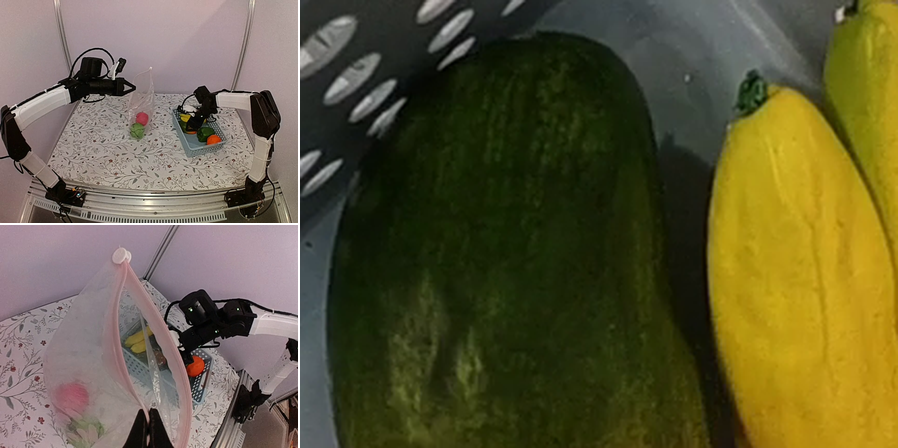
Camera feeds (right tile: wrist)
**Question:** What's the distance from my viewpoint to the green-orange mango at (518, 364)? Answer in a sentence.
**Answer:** I'd estimate 9.0 centimeters.

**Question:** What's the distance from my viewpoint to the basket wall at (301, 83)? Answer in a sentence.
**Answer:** I'd estimate 6.6 centimeters.

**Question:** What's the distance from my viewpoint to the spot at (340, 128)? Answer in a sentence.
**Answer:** I'd estimate 9.2 centimeters.

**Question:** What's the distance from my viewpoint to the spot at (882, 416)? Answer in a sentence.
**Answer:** I'd estimate 11.2 centimeters.

